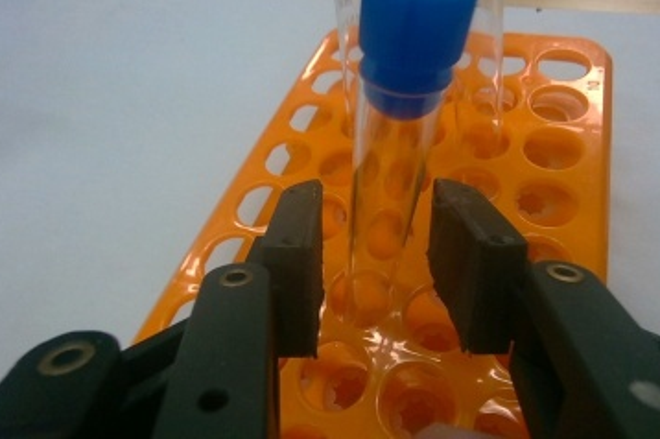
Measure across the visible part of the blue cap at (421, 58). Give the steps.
Real size ≈ 1.2 cm
Edges: (364, 58), (459, 58)
Size in the image = 459 - 364 = 95 px
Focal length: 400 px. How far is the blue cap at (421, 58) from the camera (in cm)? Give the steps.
Depth = focal length * real size / size in the image = 400 * 1.2 / 95 = 5.1 cm
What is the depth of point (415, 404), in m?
0.10
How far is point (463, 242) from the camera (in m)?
0.08
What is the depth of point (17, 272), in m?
0.20
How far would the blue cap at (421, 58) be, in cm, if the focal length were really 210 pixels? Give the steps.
Depth = focal length * real size / size in the image = 210 * 1.2 / 95 = 2.7 cm
